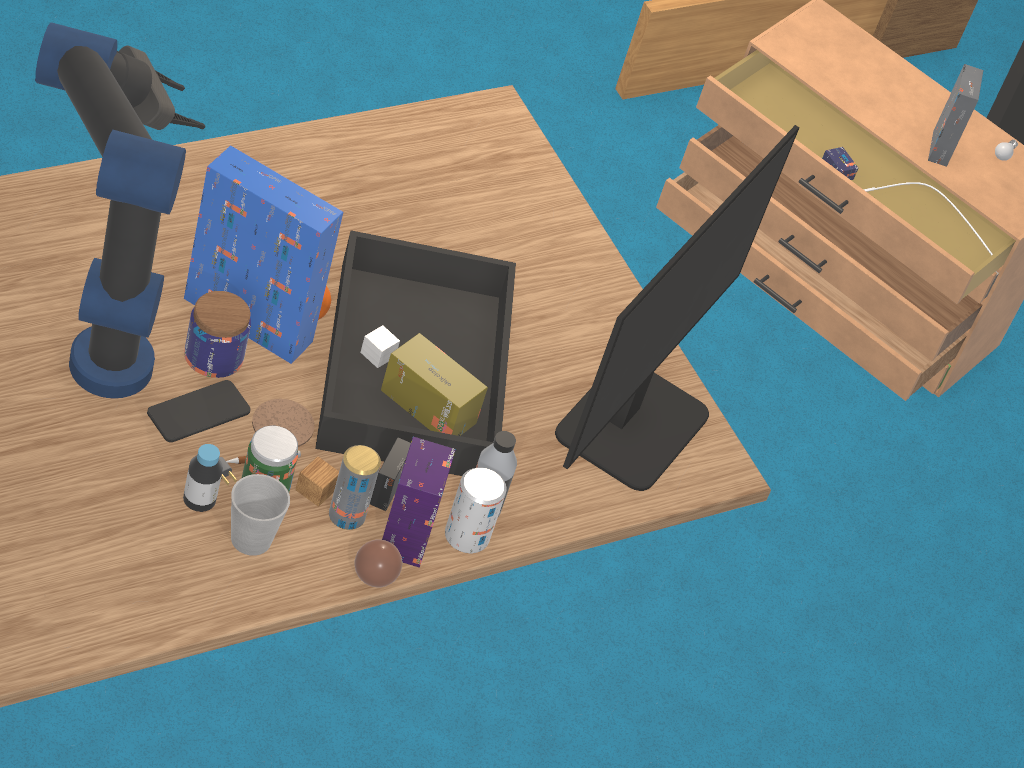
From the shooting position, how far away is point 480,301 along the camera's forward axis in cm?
402.3

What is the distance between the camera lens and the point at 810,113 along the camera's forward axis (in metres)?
5.134

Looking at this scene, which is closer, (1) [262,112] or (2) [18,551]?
(2) [18,551]

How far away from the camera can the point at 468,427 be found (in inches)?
151.14

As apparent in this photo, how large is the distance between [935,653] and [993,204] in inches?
34.07

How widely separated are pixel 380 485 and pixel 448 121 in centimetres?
83.8

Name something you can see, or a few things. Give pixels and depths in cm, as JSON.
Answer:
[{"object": "coaster", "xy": [285, 418], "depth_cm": 378.3}, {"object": "monitor", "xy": [653, 331], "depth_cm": 364.8}]

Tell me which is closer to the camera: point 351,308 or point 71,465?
point 71,465

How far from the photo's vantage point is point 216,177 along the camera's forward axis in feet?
12.121

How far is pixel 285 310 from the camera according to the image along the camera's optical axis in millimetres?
3791

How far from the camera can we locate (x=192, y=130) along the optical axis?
526.6 cm

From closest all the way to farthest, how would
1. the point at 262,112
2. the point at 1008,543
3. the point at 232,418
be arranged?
the point at 232,418, the point at 1008,543, the point at 262,112

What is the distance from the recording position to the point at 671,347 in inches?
150.84

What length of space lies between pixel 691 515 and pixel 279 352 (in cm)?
66.0

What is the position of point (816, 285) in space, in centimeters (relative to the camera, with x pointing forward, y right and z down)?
(521.4, 61.4, -19.9)

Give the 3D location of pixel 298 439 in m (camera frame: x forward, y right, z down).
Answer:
(3.762, -0.310, 0.081)

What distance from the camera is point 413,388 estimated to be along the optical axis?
12.479ft

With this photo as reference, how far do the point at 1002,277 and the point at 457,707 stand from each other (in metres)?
1.380
